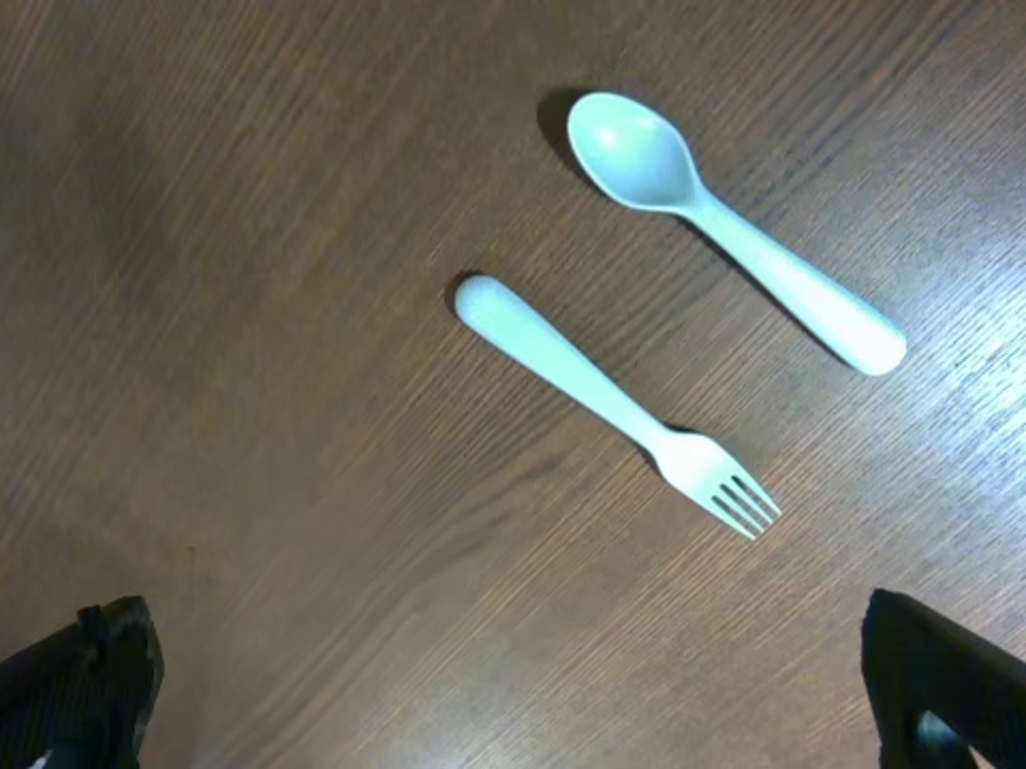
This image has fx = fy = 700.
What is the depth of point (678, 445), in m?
0.290
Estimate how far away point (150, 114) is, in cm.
28.3
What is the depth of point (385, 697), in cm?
34.9
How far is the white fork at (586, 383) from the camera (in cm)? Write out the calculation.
Actual span ≈ 16.7 cm
Edge pixels: (459, 290), (770, 520)
Apparent span = sqrt((770 - 459)^2 + (520 - 290)^2) = 387 px
Depth = focal length * actual span / apparent span = 700 * 16.7 / 387 = 30.2 cm
